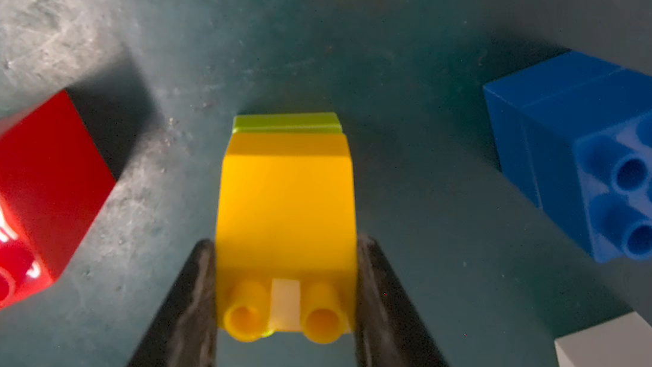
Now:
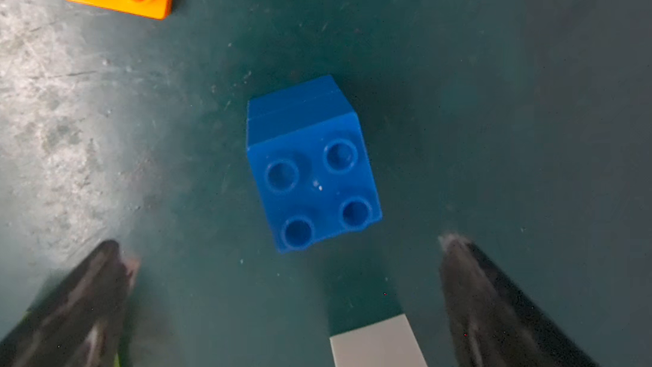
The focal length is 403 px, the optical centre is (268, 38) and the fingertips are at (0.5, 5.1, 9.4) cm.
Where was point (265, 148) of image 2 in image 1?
[602, 140]
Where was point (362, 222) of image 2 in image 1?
out of view
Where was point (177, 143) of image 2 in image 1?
[401, 137]
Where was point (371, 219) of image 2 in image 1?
out of view
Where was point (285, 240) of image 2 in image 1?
[626, 248]
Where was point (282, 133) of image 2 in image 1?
[618, 121]
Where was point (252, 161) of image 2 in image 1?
[572, 156]
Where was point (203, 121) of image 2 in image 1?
[429, 111]
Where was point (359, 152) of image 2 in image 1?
out of view
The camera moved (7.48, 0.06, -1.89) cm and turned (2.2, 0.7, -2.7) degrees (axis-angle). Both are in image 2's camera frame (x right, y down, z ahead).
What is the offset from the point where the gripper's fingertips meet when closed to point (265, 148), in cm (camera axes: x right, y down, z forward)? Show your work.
In image 1: (602, 140)
Lens distortion: small
Corrected for the turn = (602, 140) rotated by (-2.2, -0.7, 2.7) degrees = (592, 171)
Disparity in x = 592 - 265 = 327 px
Pixels from centre = 592 - 268 = 324 px
Depth = (focal length · move right - pixels from centre · move ahead) / disparity = (403 · 7.48 - 324 · (-1.89)) / 327 = (3014.44 - (-612.36)) / 327 = 3626.8 / 327 = 11.1 cm
Right of the camera ≈ -0.1 cm
Down from the camera ≈ 2.8 cm
From the fingertips = (right, down, depth) - fingertips = (-0.1, 2.8, 11.1) - (0.5, 5.1, 9.4) = (-0.6, -2.3, 1.7) cm
Would the fingertips close on that exact spot? no
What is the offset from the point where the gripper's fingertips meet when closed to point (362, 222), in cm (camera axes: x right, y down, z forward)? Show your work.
In image 1: out of view, so can't triangulate
Depth ≈ 11.3 cm
Right of the camera ≈ 2.6 cm
Down from the camera ≈ 4.8 cm
From the fingertips = (right, down, depth) - fingertips = (2.6, 4.8, 11.3) - (0.5, 5.1, 9.4) = (2.1, -0.3, 1.9) cm
Would the fingertips close on that exact spot? no
